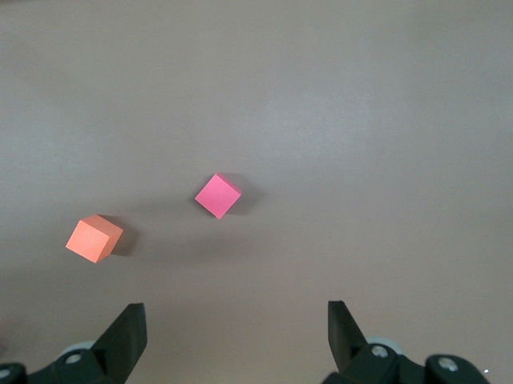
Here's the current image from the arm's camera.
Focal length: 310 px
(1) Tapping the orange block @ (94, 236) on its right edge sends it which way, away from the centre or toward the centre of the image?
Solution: away from the centre
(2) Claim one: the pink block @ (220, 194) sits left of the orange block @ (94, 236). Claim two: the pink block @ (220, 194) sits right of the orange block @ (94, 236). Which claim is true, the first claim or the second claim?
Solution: the second claim
